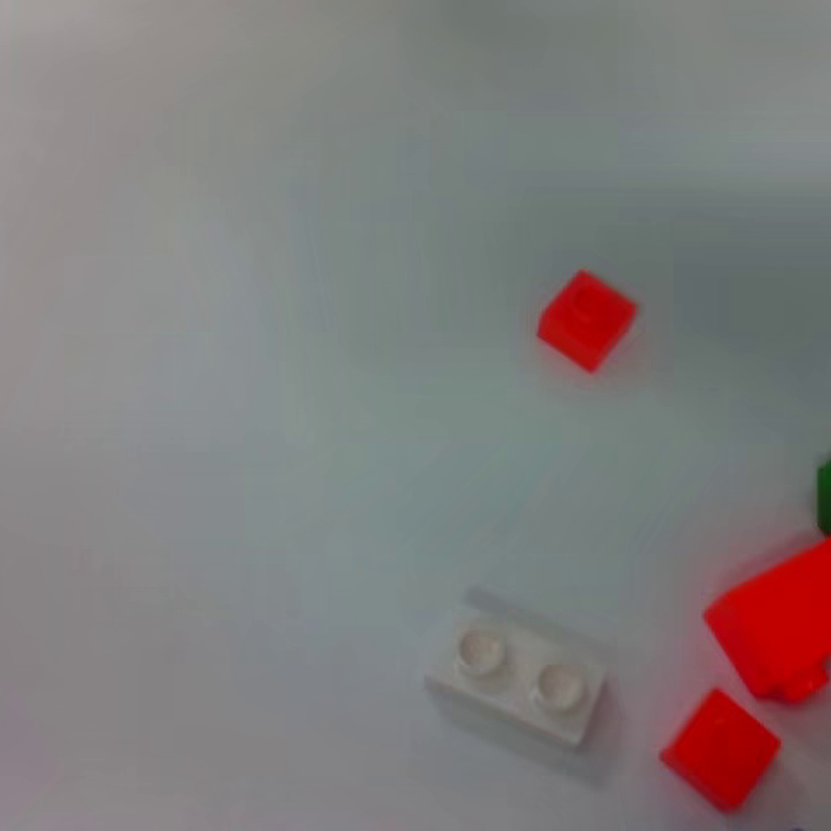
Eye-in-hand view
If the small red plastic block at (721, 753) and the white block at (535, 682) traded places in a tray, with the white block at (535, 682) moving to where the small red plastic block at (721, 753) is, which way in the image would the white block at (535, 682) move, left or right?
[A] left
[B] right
B
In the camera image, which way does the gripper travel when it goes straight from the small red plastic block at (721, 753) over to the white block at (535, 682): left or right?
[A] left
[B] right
A
